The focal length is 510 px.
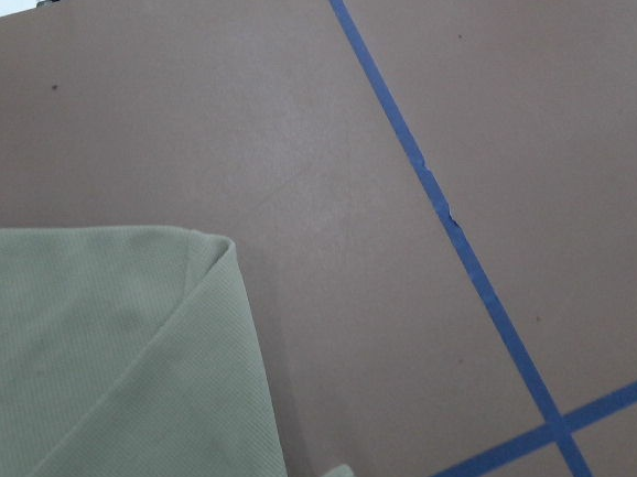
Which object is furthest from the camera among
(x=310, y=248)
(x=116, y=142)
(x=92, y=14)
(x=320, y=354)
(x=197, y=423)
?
(x=92, y=14)

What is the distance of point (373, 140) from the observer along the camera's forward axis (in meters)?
0.348

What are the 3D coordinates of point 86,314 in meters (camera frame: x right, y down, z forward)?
(-0.133, 0.044, 0.292)

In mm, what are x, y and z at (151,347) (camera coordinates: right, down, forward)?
(-94, 61, 286)

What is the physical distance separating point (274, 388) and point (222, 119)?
18.4cm

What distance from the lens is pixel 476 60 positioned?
378 mm

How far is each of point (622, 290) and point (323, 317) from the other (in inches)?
7.25

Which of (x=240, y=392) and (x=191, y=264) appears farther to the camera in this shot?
(x=191, y=264)

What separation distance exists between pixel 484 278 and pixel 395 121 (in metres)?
0.124

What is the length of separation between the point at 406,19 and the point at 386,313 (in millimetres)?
232

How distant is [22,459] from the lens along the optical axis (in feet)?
0.859

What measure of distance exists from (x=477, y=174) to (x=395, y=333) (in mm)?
123

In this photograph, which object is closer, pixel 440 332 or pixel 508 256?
pixel 440 332

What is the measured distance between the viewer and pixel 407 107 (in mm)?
360

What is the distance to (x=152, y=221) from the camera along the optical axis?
1.046 feet

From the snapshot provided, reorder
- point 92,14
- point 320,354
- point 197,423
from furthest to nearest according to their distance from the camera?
point 92,14
point 320,354
point 197,423

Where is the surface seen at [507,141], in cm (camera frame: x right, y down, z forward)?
(13.0, -6.7, 35.1)

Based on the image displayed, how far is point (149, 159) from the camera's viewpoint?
1.101ft

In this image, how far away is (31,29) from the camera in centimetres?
37.7

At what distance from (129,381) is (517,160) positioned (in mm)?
280

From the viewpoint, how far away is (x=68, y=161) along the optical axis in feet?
1.095

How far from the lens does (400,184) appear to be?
1.102 feet

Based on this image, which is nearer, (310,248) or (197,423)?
(197,423)
